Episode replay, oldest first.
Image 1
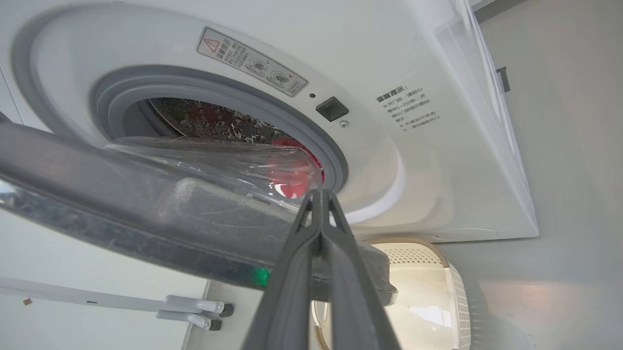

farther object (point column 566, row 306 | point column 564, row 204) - point column 564, row 204
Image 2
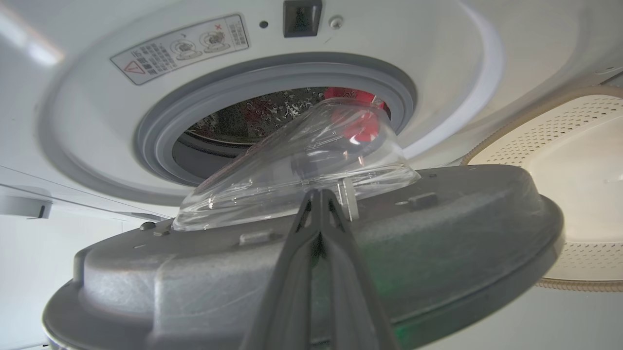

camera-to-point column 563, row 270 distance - 13.3 inches
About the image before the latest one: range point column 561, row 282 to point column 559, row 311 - 1.7 inches
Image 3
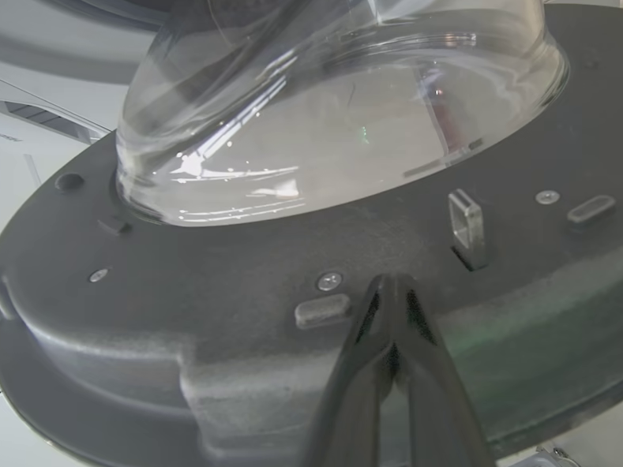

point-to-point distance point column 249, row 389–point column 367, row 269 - 1.9 inches
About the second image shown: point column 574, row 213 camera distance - 12.5 inches
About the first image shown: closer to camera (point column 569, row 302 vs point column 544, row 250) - point column 569, row 302
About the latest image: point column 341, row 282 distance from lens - 4.9 inches
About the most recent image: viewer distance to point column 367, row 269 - 4.9 inches
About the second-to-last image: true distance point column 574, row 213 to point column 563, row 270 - 3.6 inches
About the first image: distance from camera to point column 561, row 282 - 13.2 inches
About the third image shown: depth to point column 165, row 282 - 5.9 inches
